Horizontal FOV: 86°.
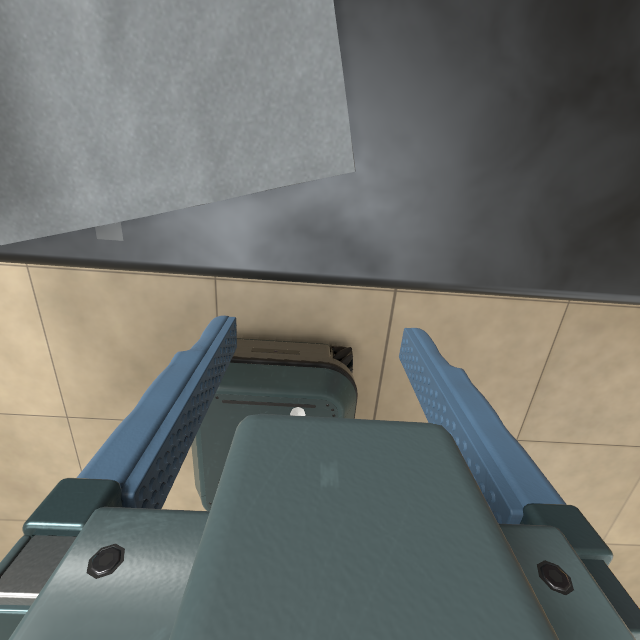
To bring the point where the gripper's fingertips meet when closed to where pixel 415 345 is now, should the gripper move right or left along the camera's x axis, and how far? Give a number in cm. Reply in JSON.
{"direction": "right", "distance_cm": 4.2}

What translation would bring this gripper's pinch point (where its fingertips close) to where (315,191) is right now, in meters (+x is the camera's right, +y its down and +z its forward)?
(-0.003, -0.085, 0.034)

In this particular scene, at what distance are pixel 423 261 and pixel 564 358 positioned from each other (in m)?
1.206

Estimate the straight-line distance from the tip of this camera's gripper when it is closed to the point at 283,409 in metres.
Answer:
0.770

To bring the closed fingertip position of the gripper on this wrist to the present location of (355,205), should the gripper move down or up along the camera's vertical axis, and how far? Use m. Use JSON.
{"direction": "up", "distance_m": 0.078}

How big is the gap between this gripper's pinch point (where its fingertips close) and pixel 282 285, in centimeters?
88.2

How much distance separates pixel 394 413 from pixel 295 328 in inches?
19.04

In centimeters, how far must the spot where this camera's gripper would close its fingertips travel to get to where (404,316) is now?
94.9

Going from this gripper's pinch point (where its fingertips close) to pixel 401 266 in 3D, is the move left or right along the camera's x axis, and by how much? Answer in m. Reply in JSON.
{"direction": "right", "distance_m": 0.053}

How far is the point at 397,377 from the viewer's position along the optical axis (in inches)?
45.94

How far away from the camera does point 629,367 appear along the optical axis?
1.160 meters

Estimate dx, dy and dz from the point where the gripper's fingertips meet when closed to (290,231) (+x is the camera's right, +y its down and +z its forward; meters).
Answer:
(-0.018, -0.063, 0.043)

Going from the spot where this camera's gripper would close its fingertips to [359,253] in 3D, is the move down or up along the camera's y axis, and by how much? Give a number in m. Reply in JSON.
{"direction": "up", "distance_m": 0.051}

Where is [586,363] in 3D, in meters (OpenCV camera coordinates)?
(0.902, 0.147, 1.153)

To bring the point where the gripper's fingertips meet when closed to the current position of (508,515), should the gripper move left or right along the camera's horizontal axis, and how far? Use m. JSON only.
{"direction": "right", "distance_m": 0.042}

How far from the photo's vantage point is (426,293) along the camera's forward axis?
3.444ft

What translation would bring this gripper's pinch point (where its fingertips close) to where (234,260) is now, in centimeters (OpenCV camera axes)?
(-5.5, -4.7, 4.9)

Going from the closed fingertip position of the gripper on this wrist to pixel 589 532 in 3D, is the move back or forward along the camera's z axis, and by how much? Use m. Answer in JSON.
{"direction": "back", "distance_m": 0.099}

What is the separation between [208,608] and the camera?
2.7cm

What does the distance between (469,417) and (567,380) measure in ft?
4.457
